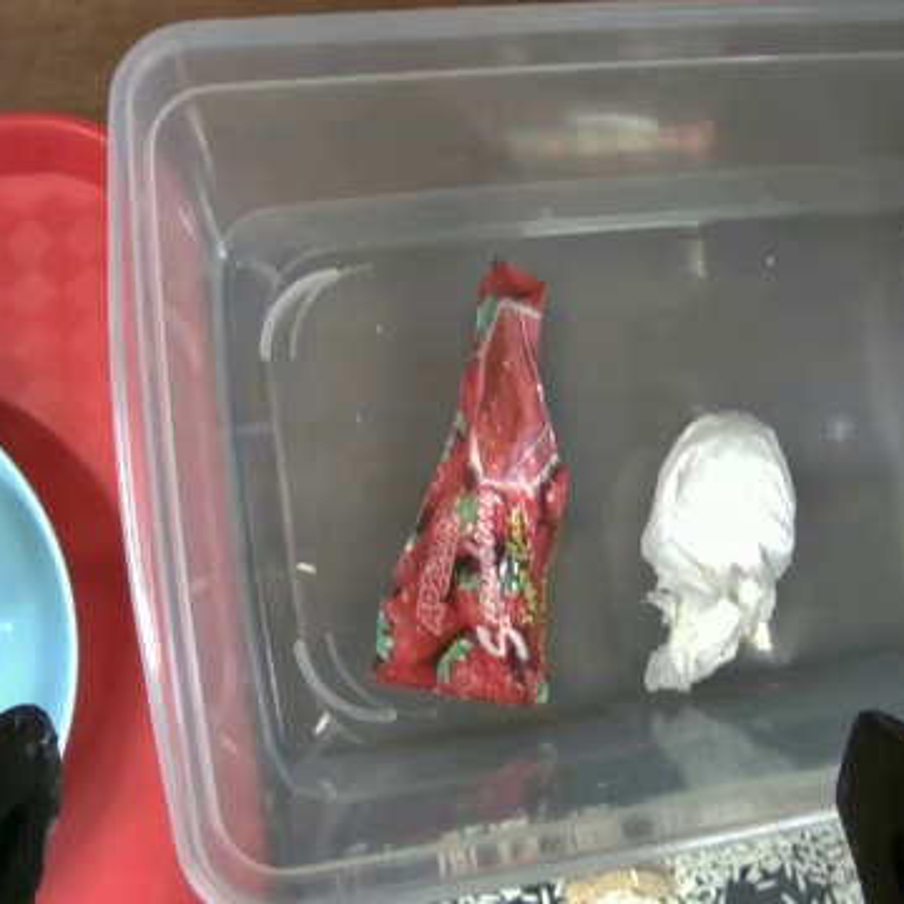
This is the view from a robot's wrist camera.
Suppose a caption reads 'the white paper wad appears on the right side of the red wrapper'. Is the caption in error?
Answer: no
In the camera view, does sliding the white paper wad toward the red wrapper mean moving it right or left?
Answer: left
